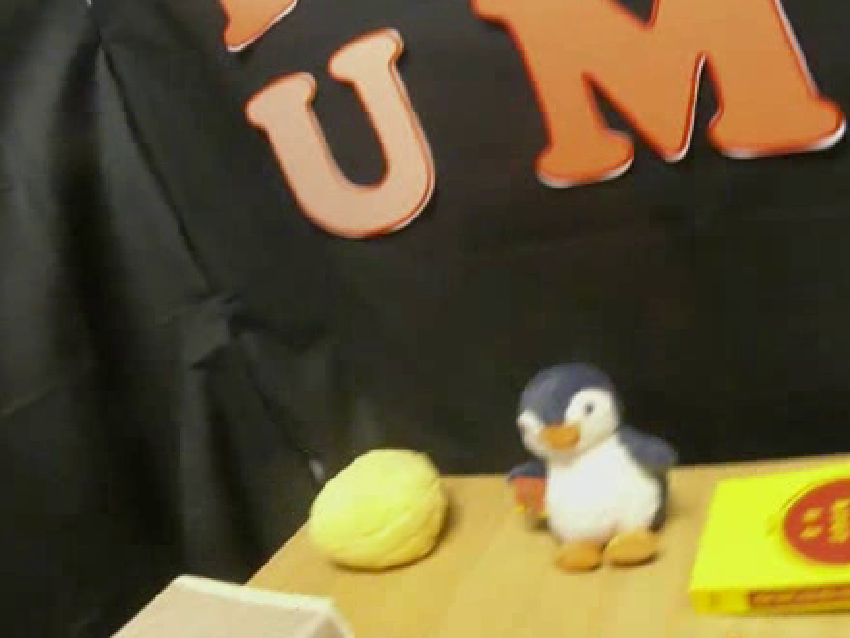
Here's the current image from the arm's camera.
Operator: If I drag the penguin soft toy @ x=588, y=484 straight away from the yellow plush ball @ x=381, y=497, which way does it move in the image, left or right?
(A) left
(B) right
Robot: (B)
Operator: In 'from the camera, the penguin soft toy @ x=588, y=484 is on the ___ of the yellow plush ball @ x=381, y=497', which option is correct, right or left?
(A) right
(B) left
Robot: (A)
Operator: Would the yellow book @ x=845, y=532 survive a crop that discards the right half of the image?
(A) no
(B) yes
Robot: (A)
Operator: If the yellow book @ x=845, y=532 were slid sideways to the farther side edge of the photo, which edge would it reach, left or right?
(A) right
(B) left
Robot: (B)
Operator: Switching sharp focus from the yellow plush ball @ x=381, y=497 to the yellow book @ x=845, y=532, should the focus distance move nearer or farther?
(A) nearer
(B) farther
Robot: (A)
